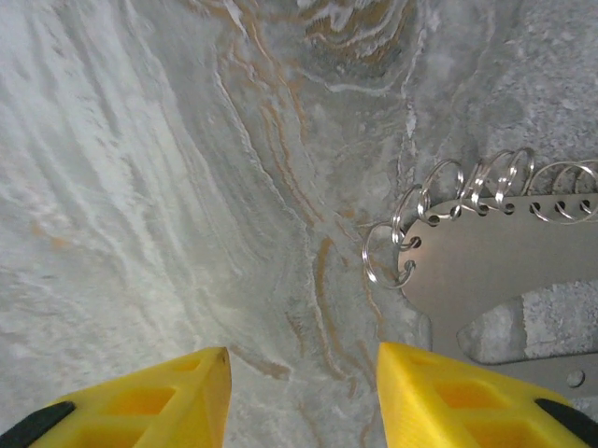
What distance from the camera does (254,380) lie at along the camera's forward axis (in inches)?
5.09

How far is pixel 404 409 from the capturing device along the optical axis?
0.07 m

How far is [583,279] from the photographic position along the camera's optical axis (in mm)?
139

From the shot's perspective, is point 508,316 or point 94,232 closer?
point 94,232

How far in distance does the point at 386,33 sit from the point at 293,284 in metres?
0.09

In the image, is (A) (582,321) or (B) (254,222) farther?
(A) (582,321)

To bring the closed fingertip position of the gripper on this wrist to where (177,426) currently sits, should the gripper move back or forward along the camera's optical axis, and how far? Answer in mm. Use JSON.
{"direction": "back", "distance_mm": 35}

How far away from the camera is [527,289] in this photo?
0.14 meters

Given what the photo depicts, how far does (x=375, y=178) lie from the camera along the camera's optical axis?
0.12 meters

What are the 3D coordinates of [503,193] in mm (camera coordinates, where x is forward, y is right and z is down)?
(130, 73, -11)

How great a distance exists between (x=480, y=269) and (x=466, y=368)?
0.222ft

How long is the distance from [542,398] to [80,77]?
139mm

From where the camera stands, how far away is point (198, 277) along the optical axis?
12.2cm

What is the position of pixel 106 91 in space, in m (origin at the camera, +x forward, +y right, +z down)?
(0.110, -0.059, -0.040)

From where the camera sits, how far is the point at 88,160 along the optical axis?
0.368ft

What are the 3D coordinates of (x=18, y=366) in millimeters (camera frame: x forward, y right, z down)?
(119, -93, 47)

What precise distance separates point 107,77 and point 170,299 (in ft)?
0.24

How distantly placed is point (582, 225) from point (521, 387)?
9.8cm

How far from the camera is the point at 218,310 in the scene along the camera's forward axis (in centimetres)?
12.4

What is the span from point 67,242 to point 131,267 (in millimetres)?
21

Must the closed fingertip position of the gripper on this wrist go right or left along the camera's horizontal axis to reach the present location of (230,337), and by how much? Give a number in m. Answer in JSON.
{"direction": "left", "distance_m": 0.025}

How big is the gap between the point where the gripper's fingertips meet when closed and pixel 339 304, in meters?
0.04

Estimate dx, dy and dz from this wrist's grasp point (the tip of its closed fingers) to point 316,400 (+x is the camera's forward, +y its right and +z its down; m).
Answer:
(0.040, 0.005, 0.030)

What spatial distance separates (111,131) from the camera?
11.2 centimetres
